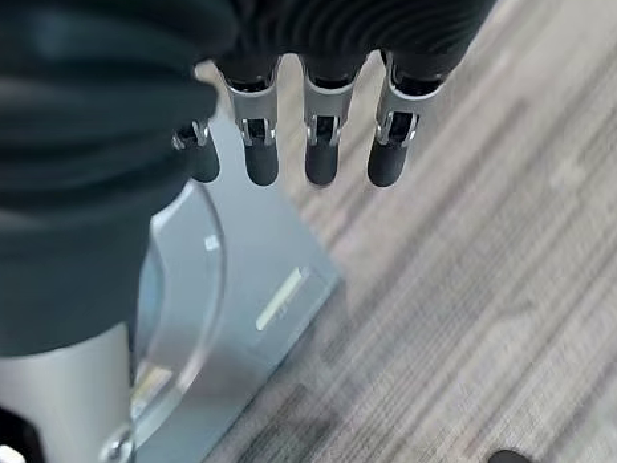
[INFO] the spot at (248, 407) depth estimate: 0.593 m
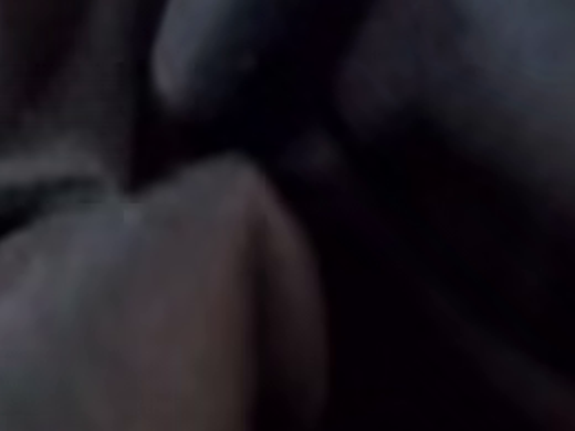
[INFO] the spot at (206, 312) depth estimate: 0.053 m
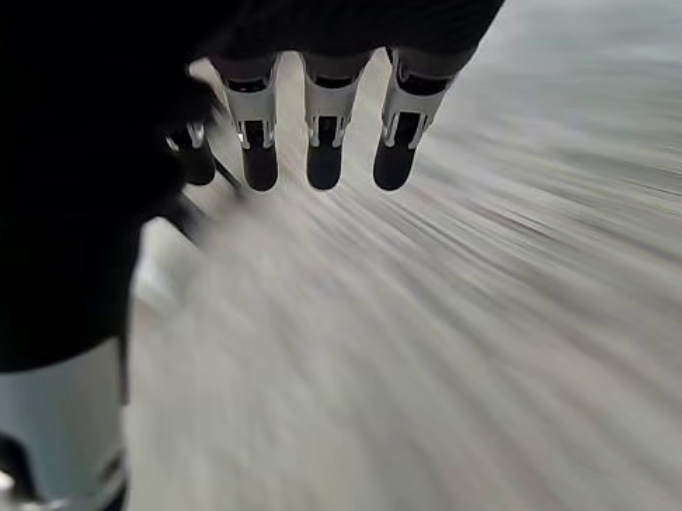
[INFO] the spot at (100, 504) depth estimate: 0.082 m
